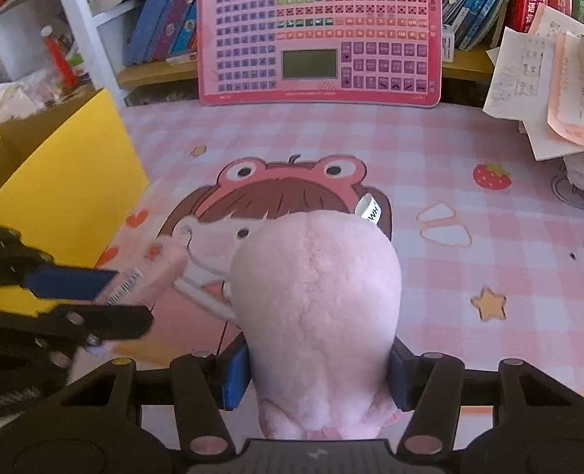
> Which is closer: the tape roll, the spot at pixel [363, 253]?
No tape roll in this image.
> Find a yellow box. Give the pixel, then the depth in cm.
[68, 162], 26.0 cm
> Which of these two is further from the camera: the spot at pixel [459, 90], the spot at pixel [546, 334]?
spot at pixel [459, 90]
